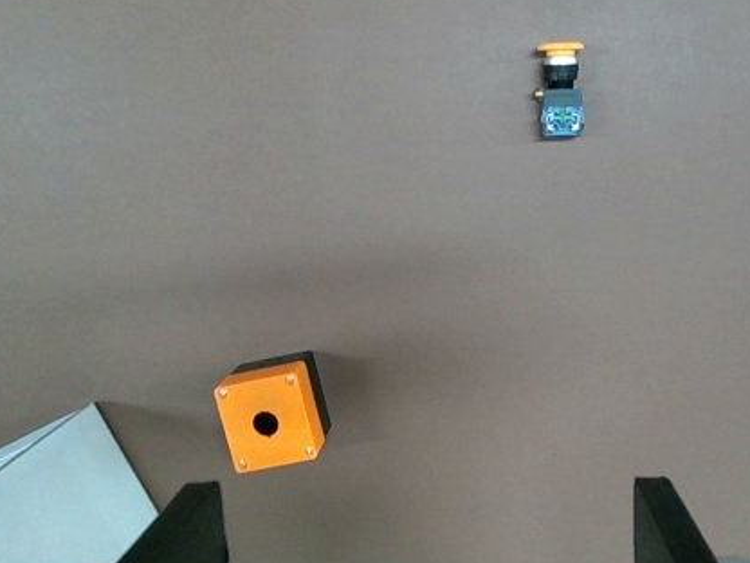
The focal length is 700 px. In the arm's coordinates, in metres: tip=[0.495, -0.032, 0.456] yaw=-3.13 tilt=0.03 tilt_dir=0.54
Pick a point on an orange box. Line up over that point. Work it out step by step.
Orange box: pixel (273, 405)
Going straight down, the gripper lands at: (471, 236)
Error right in the image ≈ -0.166 m
Error up in the image ≈ -0.131 m
Image right, in the arm's axes = (cos(yaw), sin(yaw)) = (cos(-3.13), sin(-3.13)) = (-1.000, -0.012)
Image up, in the arm's axes = (-sin(yaw), cos(yaw)) = (0.012, -1.000)
Move = error right * image right + error up * image up = -0.166 * (-1.000, -0.012) + (-0.131) * (0.012, -1.000) = (0.164, 0.133) m
New position = tip + move = (0.495, -0.032) + (0.164, 0.133) = (0.659, 0.101) m
Length of the move = sqrt(0.164^2 + 0.133^2) = 0.211 m
Lined up to begin with (within 0.02 m)? 0.211 >= 0.02, so no
